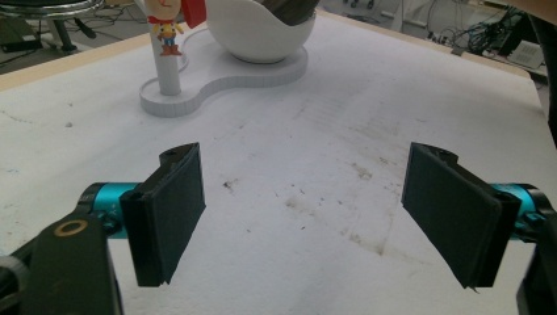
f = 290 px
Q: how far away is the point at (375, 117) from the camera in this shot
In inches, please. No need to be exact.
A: I'd say 13 in.
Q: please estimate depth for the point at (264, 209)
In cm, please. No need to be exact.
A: I'd say 20 cm.
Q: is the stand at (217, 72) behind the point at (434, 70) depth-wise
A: no
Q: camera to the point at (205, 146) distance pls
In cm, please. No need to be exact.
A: I'd say 24 cm.
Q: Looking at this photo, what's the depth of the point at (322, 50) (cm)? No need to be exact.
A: The camera is 47 cm from the point at (322, 50).
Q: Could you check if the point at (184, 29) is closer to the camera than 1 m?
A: yes
